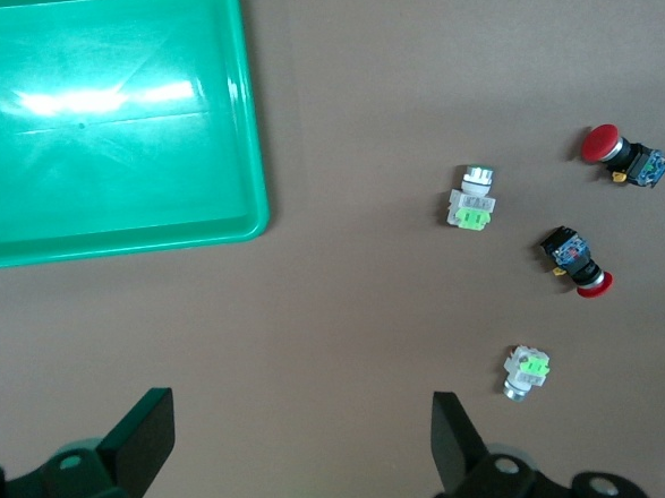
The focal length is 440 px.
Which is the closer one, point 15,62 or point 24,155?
point 15,62

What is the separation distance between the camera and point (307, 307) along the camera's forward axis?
19.47 inches

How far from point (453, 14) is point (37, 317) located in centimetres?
53.2

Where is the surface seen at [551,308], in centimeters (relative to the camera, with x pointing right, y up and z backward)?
(25.8, -7.0, -51.5)

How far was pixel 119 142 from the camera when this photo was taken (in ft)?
1.392

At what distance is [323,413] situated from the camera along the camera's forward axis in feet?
1.779

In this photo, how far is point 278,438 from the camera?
550mm

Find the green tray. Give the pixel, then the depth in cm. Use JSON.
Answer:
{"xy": [102, 223], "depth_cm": 44.9}

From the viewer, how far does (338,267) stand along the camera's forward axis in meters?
0.482

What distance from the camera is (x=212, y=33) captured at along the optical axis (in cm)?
39.9

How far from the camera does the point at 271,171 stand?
0.444 metres

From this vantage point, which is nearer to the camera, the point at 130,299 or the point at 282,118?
the point at 282,118

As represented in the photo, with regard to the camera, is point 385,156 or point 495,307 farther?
point 495,307

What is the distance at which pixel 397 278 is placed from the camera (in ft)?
1.609

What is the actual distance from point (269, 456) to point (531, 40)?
558 millimetres

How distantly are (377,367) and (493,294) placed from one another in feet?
0.524

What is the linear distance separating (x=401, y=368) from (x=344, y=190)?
0.748 ft

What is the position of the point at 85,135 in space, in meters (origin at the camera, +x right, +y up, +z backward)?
(-0.238, 0.110, -0.420)
